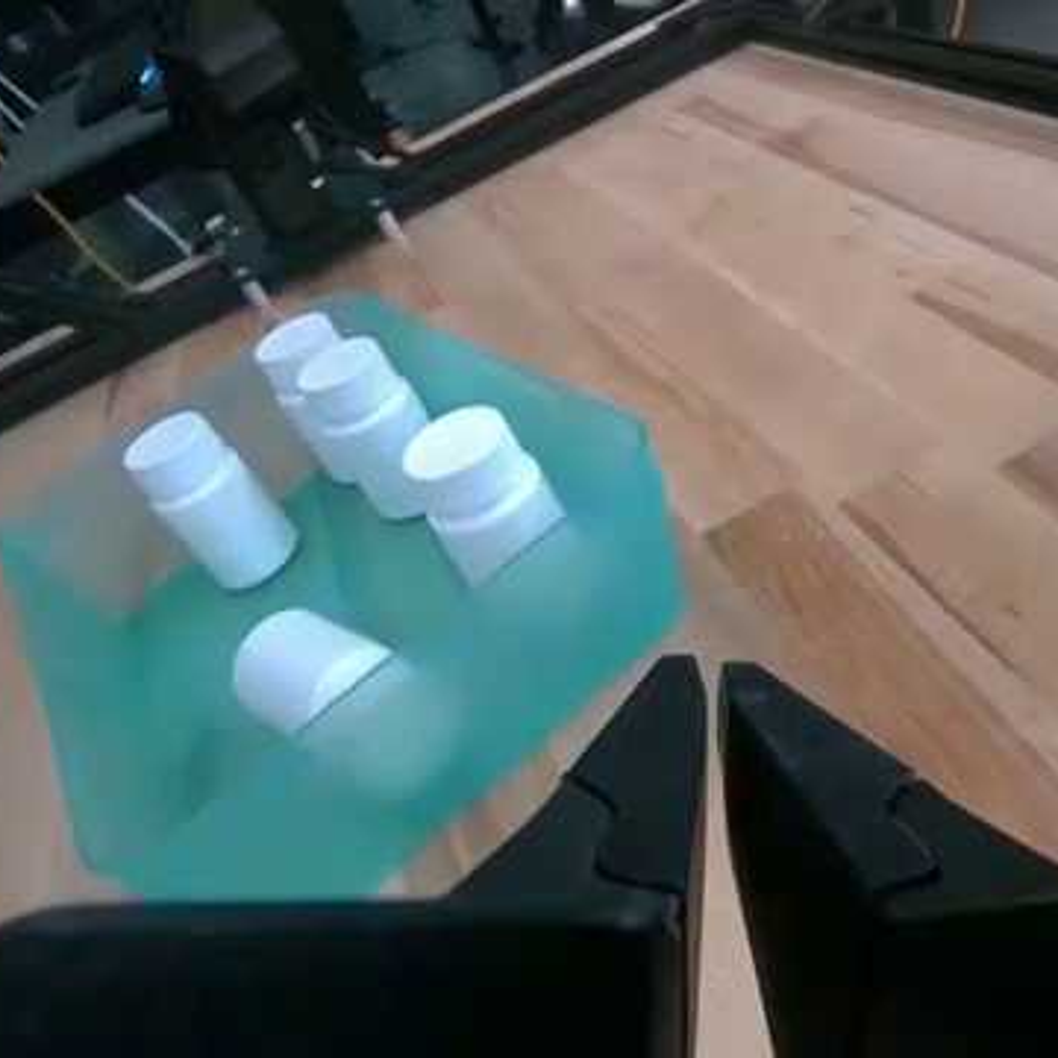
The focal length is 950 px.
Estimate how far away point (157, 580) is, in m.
0.438
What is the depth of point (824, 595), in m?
0.295
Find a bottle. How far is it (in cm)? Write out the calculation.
Pixel: (198, 486)
Edge pixels: (150, 429), (273, 572)
Size in the image = √((273 − 150)² + (572 − 429)²) = 189 px
Real size ≈ 7.5 cm
Depth = focal length × real size / size in the image = 950 × 7.5 / 189 = 37.7 cm
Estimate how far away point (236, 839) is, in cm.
23.0
